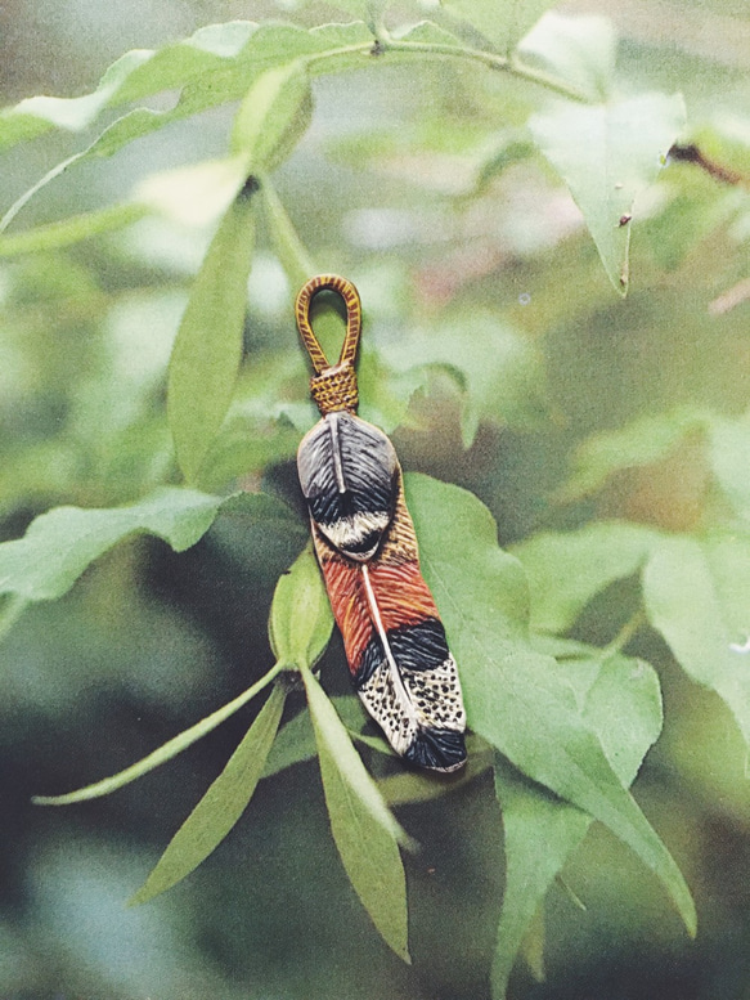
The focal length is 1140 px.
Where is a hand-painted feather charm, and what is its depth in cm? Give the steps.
Location: (373, 560)
Edge pixels: (308, 282), (431, 768)
Size in pixels = sqrt((431 - 308)^2 + (768 - 282)^2) = 501 px
Physical size ≈ 6.5 cm
Depth = focal length * physical size / size in pixels = 1140 * 6.5 / 501 = 14.8 cm
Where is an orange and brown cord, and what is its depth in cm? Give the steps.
Location: (342, 372)
Edge pixels: (326, 274), (336, 411)
Size in pixels = sqrt((336 - 326)^2 + (411 - 274)^2) = 137 px
Physical size ≈ 1.8 cm
Depth = focal length * physical size / size in pixels = 1140 * 1.8 / 137 = 15.0 cm
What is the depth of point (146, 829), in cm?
15.7
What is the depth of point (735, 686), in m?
0.15
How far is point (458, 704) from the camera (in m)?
0.15
